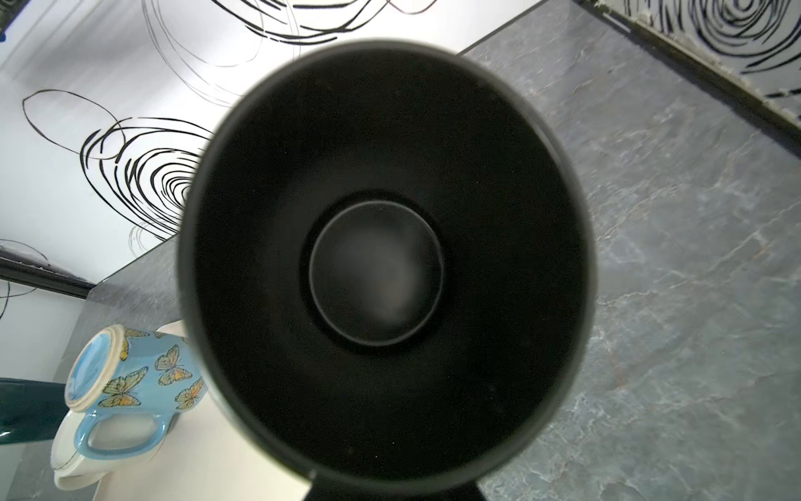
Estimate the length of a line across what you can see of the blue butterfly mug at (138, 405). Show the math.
Physical span ≈ 15.3 cm
Edges: (122, 325), (147, 450)
Apparent span = √((147 − 122)² + (450 − 325)²) = 127 px
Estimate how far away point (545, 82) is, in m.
0.341
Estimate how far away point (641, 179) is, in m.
0.250
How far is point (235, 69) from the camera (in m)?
0.433
